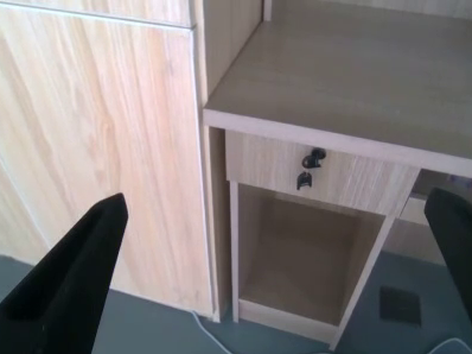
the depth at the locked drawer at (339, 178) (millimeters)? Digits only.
602
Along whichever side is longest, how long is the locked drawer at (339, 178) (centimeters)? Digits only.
28.8
